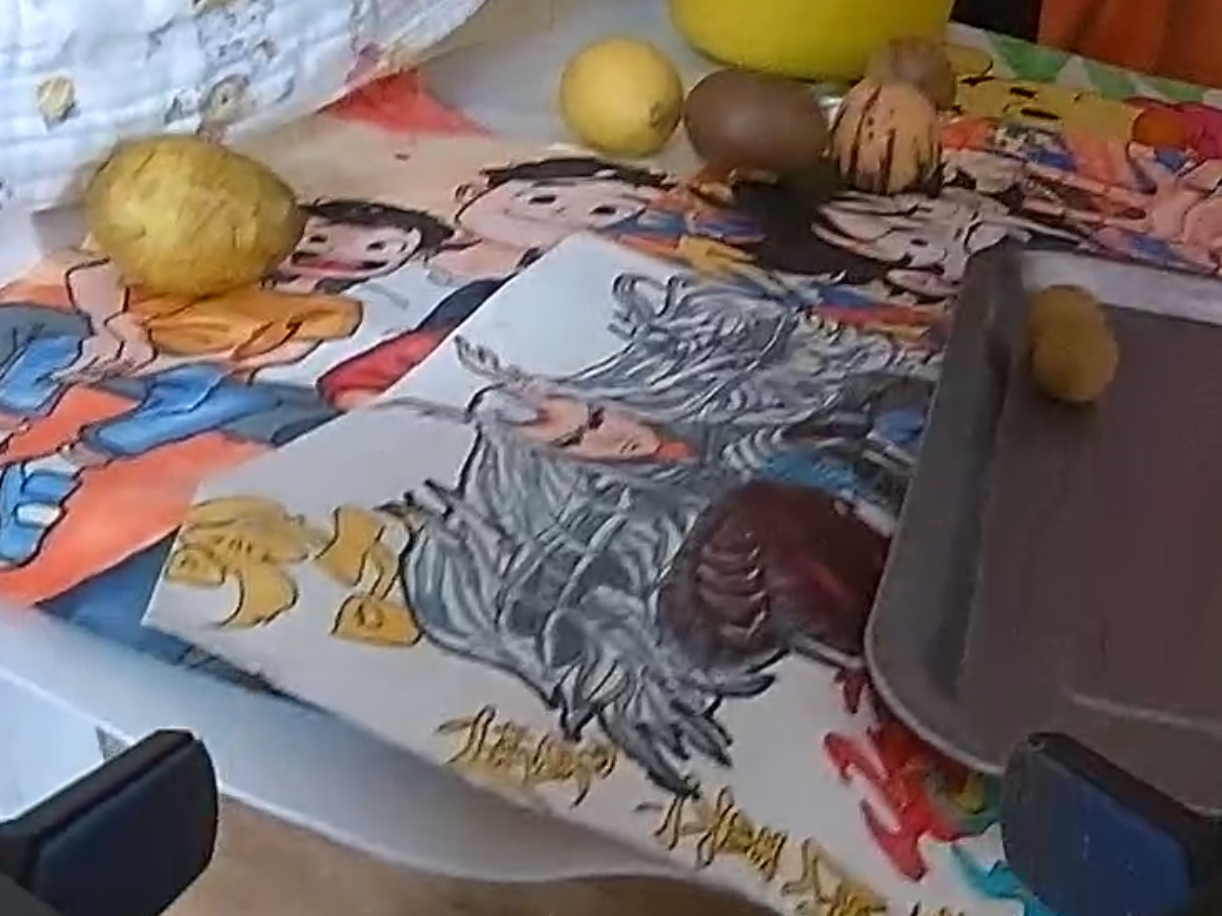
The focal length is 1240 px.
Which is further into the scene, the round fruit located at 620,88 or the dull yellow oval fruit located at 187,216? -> It would be the round fruit.
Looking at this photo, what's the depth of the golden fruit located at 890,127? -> Its depth is about 0.509 m.
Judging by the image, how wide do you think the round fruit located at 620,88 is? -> Close to 0.055 m.
